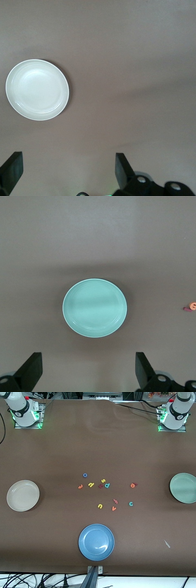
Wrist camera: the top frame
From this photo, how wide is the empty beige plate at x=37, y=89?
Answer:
Approximately 199 millimeters.
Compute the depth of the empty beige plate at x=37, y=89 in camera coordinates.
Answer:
Approximately 510 millimeters.
